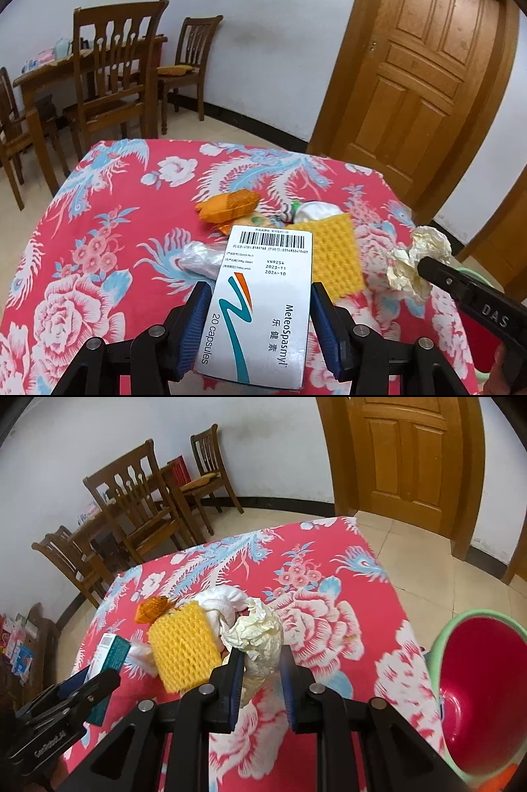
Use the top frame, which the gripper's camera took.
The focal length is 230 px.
how far between the orange wrapper near (230,205) and the white medicine box near (267,308)
Give it in cm. Number only. 12.3
To grasp the orange wrapper near (230,205), what opening width is needed (cm)? Number only. 2.6
Along the viewing direction, how far away is the orange wrapper near (230,205) (cm)? Number only. 20.7
How much length does the orange wrapper near (230,205) have (cm)? Number only. 6.2
